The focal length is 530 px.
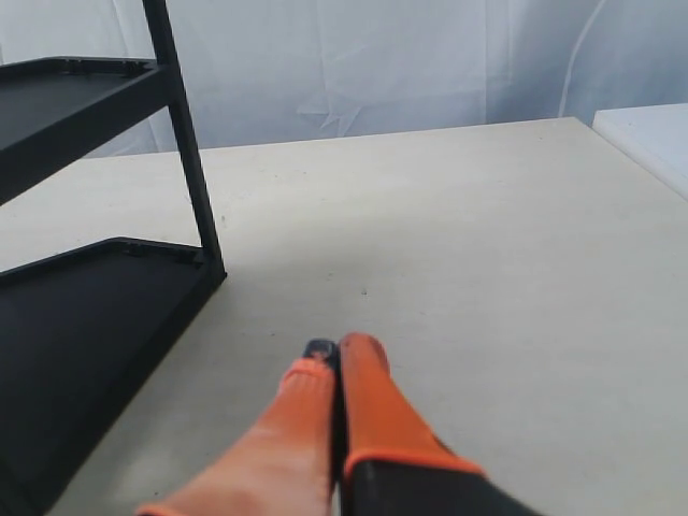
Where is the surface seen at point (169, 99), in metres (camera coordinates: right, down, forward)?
(-0.113, -0.089, 0.347)

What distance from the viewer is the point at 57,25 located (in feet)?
2.199

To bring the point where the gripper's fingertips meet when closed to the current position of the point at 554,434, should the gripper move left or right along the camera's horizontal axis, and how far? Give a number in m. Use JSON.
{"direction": "right", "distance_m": 0.121}

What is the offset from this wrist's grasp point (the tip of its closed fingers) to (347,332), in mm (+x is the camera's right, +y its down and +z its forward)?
(4, 38, 265)

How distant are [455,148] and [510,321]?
30.3 cm

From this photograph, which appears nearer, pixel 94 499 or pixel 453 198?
pixel 94 499

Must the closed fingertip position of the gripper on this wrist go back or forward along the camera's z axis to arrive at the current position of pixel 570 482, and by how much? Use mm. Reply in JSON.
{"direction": "forward", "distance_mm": 159}

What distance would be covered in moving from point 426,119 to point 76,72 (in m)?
0.479

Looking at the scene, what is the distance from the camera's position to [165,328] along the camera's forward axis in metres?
0.376

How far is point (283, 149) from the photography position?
66.9 cm

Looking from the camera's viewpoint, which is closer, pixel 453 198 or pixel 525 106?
pixel 453 198

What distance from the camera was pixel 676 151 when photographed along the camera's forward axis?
570mm

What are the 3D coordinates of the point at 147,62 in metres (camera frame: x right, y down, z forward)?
(-0.130, -0.116, 0.357)

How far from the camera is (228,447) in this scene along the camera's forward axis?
0.310 m

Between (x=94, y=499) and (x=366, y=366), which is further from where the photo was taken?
(x=94, y=499)

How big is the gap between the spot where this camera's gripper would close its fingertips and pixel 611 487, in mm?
230

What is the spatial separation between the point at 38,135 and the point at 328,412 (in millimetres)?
231

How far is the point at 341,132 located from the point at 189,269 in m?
0.378

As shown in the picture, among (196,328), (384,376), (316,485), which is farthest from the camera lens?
(196,328)

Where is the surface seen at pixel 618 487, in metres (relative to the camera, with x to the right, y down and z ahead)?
(0.142, 0.129, 0.275)

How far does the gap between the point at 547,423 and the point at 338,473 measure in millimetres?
251

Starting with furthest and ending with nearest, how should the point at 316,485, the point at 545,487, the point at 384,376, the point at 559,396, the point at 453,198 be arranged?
the point at 453,198 → the point at 559,396 → the point at 545,487 → the point at 384,376 → the point at 316,485

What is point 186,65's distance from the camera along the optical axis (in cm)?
70.1

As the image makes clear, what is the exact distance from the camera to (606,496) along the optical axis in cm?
27.1

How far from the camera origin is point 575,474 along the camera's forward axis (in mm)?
283

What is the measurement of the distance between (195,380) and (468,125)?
21.35 inches

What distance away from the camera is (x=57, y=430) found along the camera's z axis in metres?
0.318
